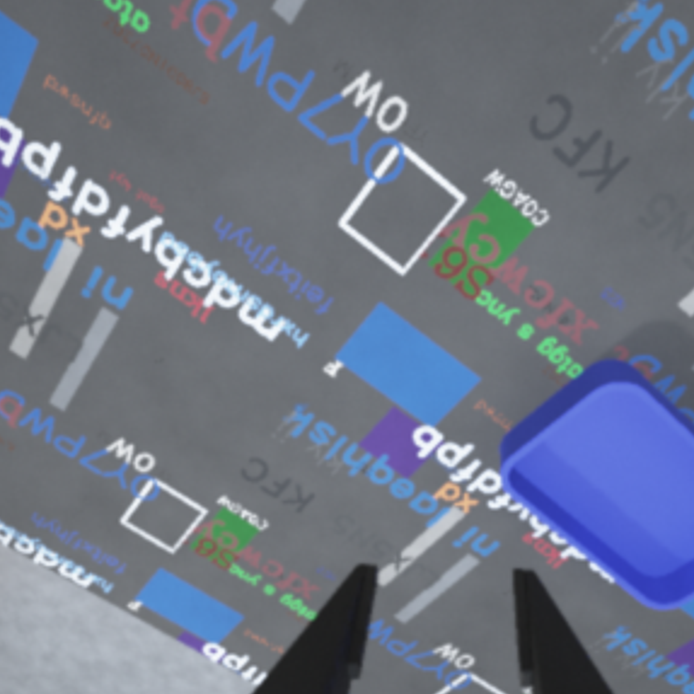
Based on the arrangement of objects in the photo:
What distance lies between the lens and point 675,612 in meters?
0.250

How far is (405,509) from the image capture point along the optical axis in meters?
0.258

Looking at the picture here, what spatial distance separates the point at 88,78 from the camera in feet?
0.680

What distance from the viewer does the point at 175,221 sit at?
222 millimetres

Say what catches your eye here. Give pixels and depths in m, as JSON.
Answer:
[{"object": "tray", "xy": [637, 487], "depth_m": 0.222}]

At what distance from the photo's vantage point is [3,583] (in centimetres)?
191.9

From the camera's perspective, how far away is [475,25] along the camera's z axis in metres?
0.170

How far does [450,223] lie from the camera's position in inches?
7.79

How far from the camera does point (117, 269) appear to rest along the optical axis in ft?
0.778
